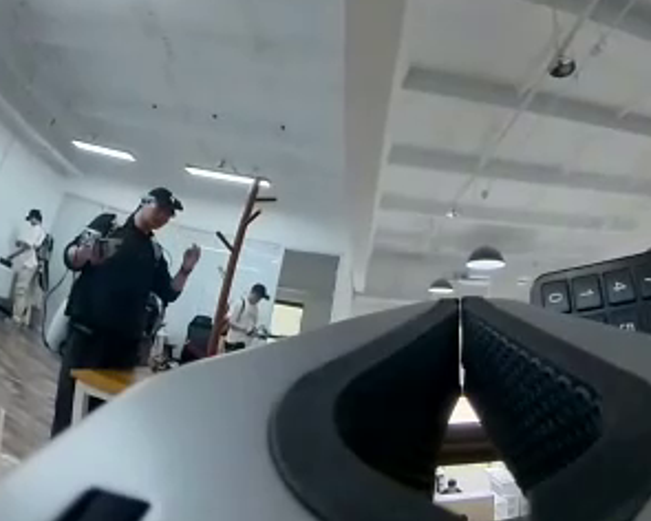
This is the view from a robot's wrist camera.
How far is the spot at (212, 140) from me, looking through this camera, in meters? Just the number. 5.44
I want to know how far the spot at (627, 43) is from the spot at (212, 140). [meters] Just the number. 5.92
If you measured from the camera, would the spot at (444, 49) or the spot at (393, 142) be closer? spot at (444, 49)
